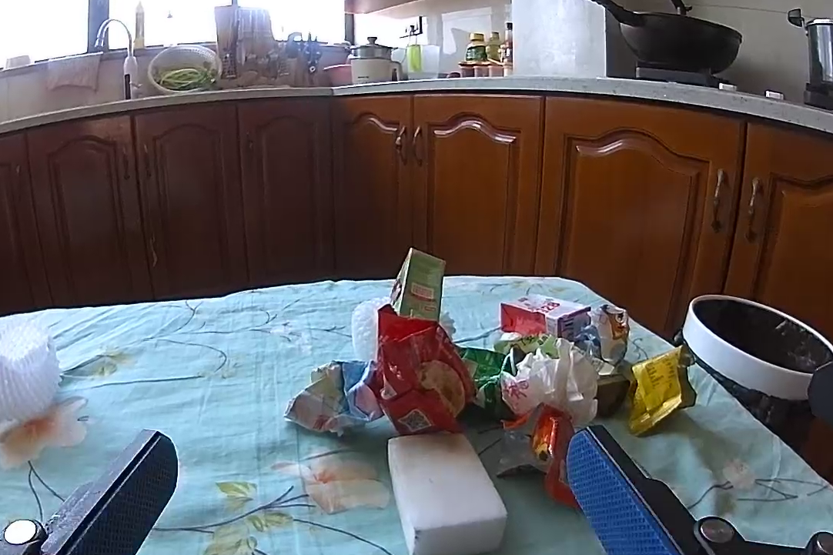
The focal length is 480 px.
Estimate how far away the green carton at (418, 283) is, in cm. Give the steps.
Physical size ≈ 3.8 cm
Opposite edges: (395, 280), (442, 287)
Size in pixels = √((442 - 395)² + (287 - 280)²) = 48 px
Depth = focal length · physical size / size in pixels = 480 · 3.8 / 48 = 38.0 cm
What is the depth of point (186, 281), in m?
1.53
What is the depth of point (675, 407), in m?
0.28
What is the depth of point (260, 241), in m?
1.64
